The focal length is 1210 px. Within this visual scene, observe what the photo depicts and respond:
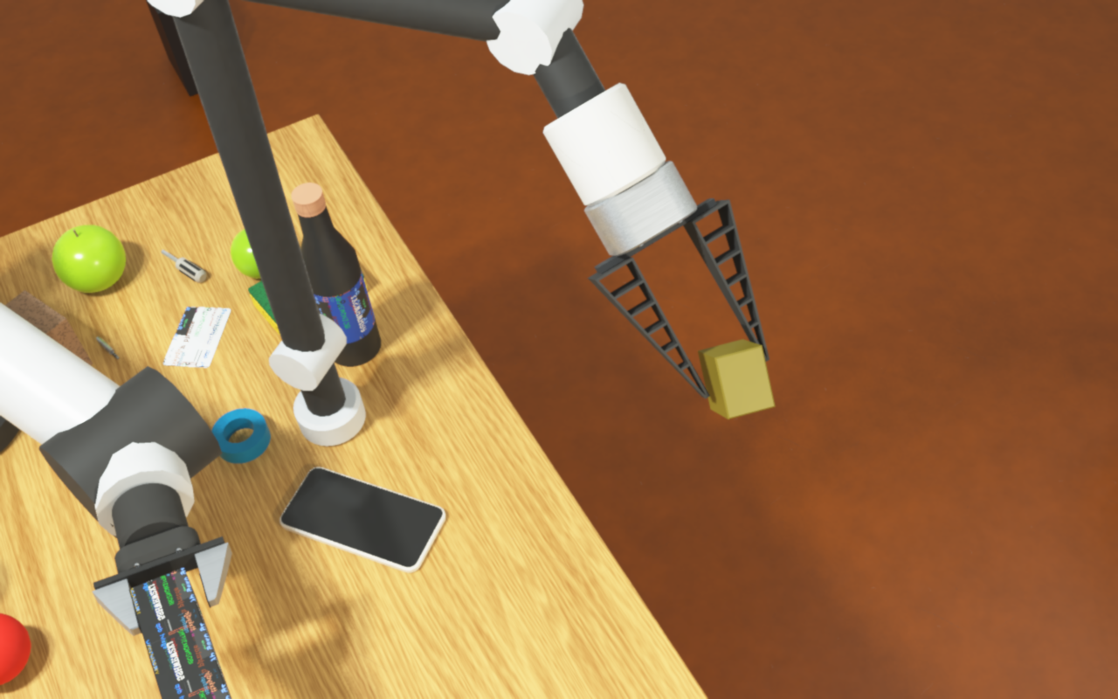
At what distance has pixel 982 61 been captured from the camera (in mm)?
2755

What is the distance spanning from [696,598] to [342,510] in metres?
0.91

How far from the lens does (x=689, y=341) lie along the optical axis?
7.530ft

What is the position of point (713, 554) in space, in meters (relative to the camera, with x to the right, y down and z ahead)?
(0.256, 0.340, 2.004)

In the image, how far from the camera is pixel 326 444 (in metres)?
1.25

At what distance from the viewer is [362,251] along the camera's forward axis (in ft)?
4.69

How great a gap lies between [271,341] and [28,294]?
0.862ft

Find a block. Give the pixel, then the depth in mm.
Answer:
[736,378], 907 mm

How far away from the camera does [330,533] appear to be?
1.18 metres

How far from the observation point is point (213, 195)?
59.45 inches

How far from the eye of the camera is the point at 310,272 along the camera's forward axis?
1.21 metres

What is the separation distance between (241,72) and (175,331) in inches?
21.17

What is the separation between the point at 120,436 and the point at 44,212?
5.967 ft

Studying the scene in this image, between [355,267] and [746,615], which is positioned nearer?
[355,267]

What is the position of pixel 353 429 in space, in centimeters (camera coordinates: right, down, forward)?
(-21.3, 8.3, 124.8)

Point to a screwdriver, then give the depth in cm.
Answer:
[188,268], 140.9 cm

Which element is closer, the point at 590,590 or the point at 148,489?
the point at 148,489

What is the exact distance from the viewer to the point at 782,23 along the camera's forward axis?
2.90 m

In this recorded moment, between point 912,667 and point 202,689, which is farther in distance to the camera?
point 912,667
